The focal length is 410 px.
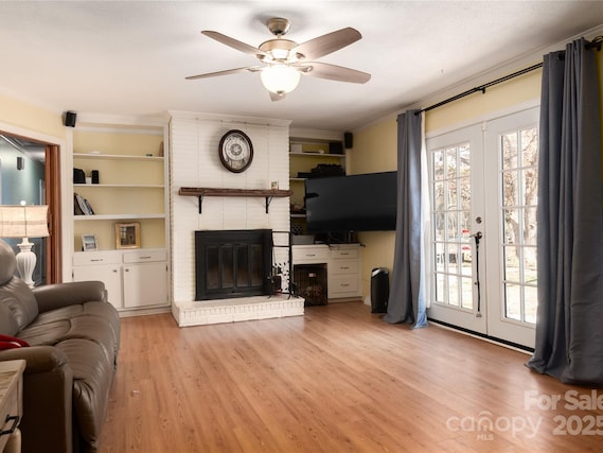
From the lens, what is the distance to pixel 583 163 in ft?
9.56

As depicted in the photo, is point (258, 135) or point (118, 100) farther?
point (258, 135)

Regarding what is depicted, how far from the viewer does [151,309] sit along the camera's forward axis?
5.35m

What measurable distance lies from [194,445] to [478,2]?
308cm

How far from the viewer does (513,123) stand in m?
3.66

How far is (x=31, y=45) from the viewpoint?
309 cm

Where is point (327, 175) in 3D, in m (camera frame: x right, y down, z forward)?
(0.39, -0.75, 6.09)

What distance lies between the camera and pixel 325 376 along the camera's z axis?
312 cm

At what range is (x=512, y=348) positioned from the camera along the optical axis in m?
3.70

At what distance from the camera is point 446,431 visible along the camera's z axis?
2.28 meters

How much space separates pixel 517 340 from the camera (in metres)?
3.67

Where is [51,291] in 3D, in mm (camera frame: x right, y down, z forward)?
(-2058, 532, 3366)

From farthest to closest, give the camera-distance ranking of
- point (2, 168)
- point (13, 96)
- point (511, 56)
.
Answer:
point (2, 168), point (13, 96), point (511, 56)

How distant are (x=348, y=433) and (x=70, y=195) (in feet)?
14.3

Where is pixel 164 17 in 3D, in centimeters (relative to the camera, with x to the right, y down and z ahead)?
(-90, -138, 271)

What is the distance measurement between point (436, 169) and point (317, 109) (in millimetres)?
1607

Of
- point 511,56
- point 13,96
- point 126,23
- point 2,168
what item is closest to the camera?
point 126,23

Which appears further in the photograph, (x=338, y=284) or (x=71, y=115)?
(x=338, y=284)

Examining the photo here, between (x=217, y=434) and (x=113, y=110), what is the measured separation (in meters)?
4.11

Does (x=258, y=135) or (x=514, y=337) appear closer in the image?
(x=514, y=337)

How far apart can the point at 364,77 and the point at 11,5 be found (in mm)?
2313

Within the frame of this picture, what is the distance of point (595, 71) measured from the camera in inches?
117

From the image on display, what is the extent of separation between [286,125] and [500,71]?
2803 mm
